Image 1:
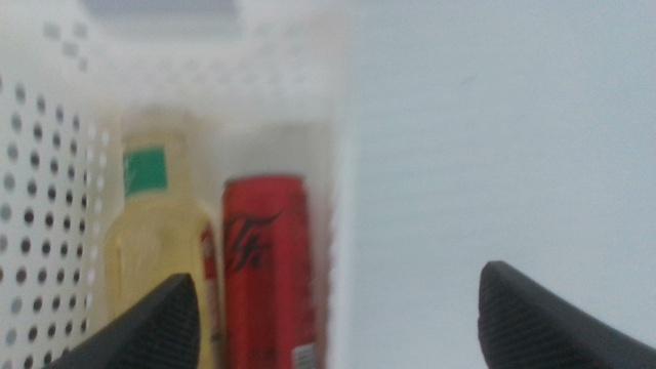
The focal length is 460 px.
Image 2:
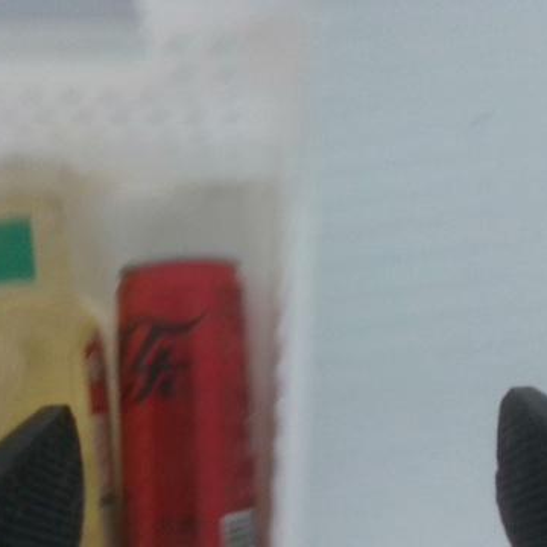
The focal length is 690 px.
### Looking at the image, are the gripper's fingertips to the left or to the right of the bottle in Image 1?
right

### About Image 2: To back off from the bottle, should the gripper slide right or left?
right

